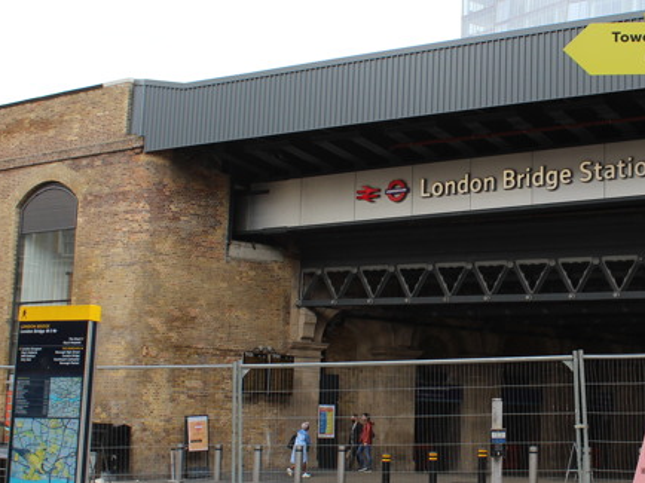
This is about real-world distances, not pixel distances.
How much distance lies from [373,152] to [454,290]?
3.90m

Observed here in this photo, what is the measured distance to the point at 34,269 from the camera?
28526 millimetres

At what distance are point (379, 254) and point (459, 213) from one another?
351 centimetres

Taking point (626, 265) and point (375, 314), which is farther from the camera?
point (375, 314)

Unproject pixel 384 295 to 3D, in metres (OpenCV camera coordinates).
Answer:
(1.76, 1.52, 29.34)

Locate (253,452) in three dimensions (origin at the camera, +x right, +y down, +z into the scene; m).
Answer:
(-1.16, 3.57, 17.53)

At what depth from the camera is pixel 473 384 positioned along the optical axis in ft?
40.0

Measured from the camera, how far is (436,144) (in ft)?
80.2

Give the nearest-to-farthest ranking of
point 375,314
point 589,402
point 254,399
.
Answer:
point 589,402 < point 254,399 < point 375,314

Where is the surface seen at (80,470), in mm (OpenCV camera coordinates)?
(-1575, 1501, 6885)

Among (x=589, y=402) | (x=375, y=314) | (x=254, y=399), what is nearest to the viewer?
(x=589, y=402)

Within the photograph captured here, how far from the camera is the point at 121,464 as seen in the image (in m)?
14.9

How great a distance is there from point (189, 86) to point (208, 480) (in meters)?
13.3

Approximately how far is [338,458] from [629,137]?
443 inches

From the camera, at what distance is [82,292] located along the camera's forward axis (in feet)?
88.1

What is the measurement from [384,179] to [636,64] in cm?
2065

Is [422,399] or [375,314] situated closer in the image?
[422,399]

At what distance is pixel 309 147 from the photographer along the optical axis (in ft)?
85.4

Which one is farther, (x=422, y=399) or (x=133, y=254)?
(x=133, y=254)

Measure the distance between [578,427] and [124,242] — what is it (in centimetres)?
1890

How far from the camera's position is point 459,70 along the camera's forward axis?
875 inches

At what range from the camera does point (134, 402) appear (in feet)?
81.3

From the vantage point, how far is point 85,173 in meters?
27.4
